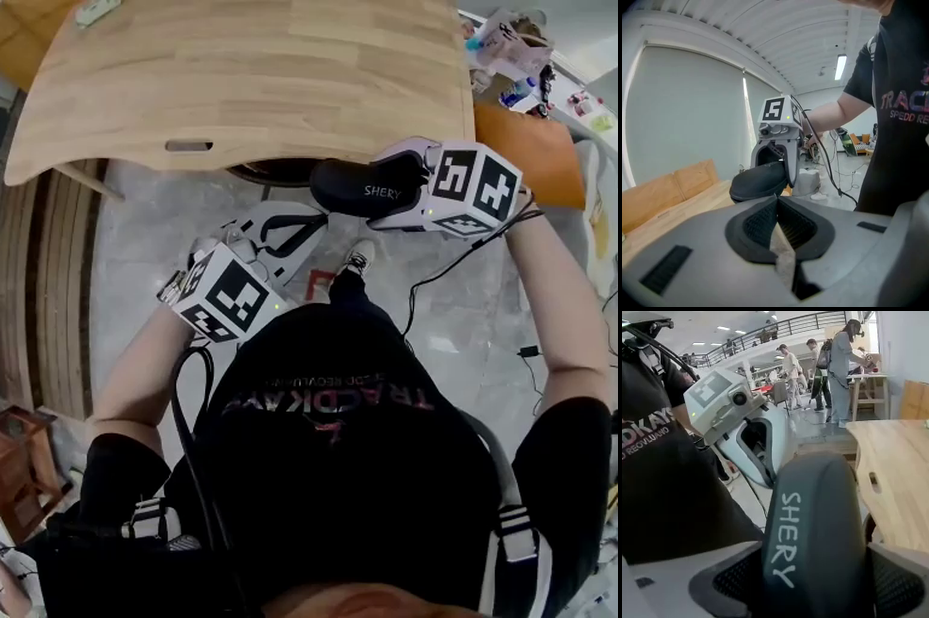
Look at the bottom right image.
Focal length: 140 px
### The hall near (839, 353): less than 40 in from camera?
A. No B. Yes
A

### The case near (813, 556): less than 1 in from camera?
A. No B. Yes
A

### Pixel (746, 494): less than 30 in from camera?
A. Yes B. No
B

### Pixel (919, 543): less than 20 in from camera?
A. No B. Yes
B

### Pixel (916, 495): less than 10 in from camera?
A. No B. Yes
A

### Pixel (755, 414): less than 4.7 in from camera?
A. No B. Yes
A

